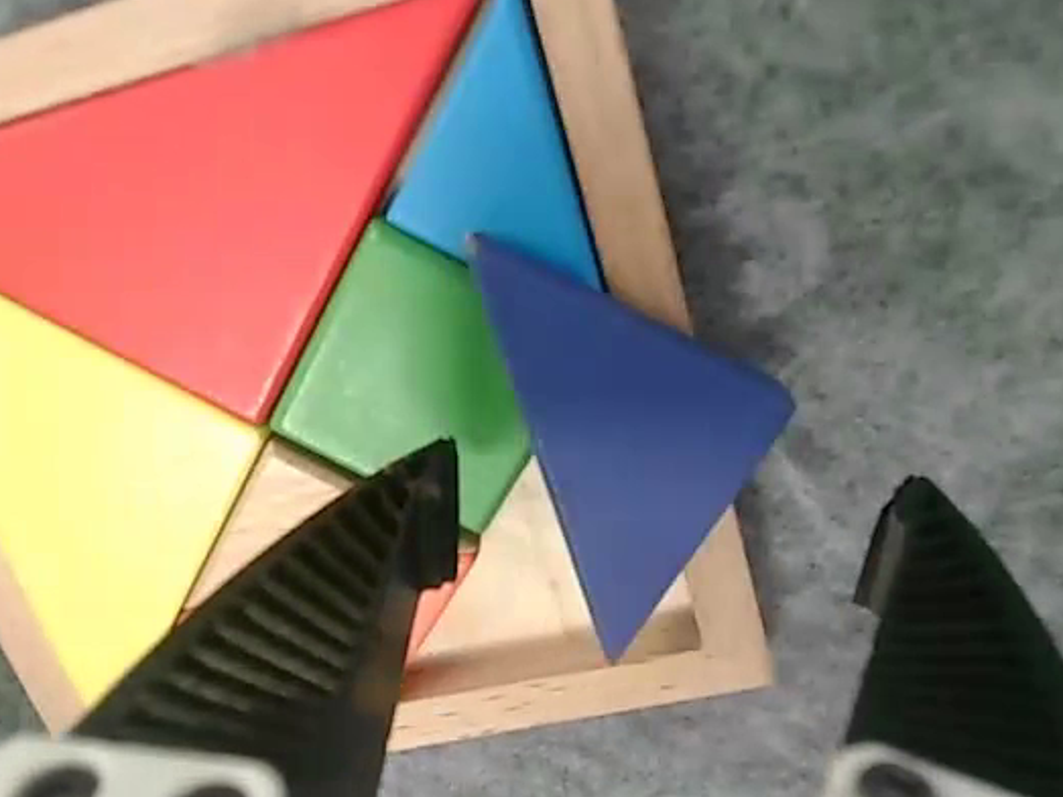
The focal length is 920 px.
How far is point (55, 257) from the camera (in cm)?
13.0
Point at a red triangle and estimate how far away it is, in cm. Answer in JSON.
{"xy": [177, 214], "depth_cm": 12.6}
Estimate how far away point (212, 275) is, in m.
0.13
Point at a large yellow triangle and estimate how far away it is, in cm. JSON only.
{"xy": [100, 476], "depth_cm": 14.2}
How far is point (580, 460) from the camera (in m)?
0.12
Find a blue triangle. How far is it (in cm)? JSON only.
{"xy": [488, 171], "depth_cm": 12.1}
